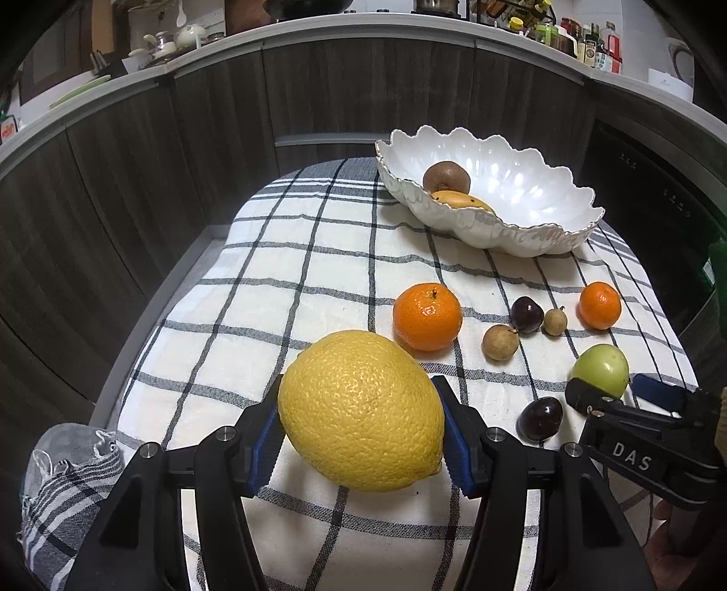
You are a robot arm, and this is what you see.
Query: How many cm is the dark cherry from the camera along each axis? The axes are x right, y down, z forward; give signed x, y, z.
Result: 12.7, 0.4, 18.8
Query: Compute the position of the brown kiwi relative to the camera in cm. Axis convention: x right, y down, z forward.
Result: 9.5, -14.5, 27.4
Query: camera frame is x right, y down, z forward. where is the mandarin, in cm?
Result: 4.2, 0.5, 16.9
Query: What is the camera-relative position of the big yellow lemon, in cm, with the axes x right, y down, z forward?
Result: 0.0, 2.9, 7.6
